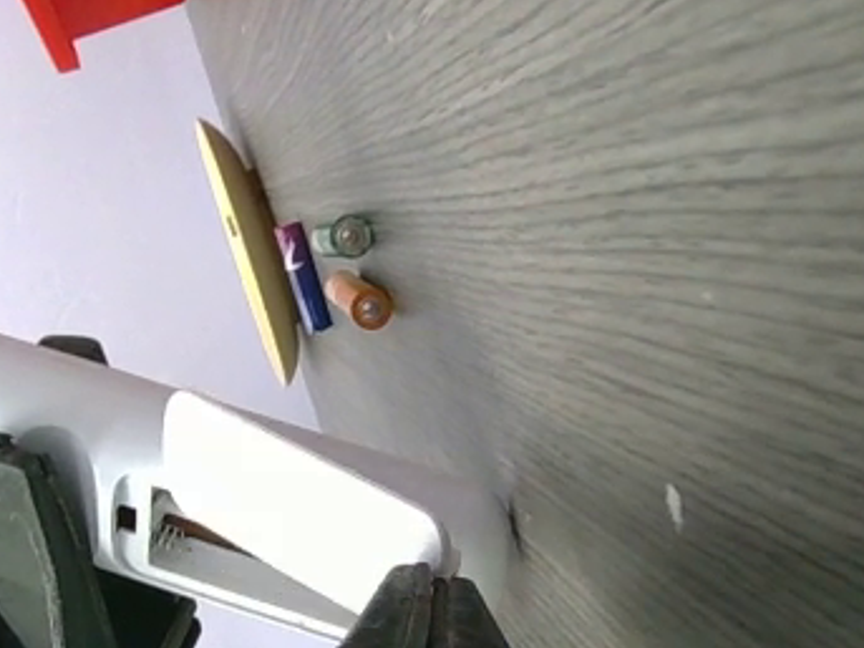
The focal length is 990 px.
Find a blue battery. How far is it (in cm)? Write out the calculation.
Pixel: (288, 233)
Edges: (288, 225), (320, 331)
Apparent size = √((320 − 288)² + (331 − 225)²) = 111 px
Physical size ≈ 4.2 cm
Distance from the camera = focal length × physical size ÷ apparent size = 990 × 4.2 ÷ 111 = 37.5 cm
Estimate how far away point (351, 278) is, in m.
0.255
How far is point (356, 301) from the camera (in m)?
0.238
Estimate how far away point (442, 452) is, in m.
0.241
